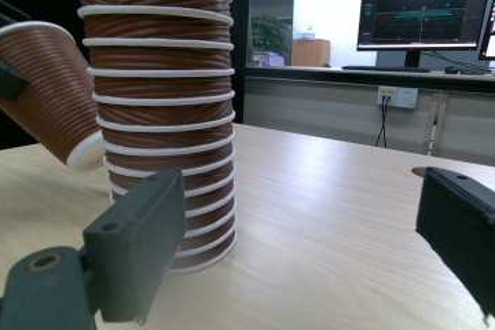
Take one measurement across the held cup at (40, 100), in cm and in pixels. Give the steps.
Real span ≈ 10.6 cm
Opposite edges: (28, 20), (48, 151)
Apparent span = √((48 - 28)² + (151 - 20)²) = 133 px
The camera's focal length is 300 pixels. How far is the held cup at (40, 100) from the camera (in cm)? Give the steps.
Depth = focal length · real span / apparent span = 300 · 10.6 / 133 = 23.9 cm
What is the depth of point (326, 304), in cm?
17.6
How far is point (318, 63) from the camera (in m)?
4.053
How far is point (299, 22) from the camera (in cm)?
407.2
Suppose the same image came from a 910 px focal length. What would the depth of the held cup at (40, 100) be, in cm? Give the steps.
Depth = focal length · real span / apparent span = 910 · 10.6 / 133 = 72.5 cm
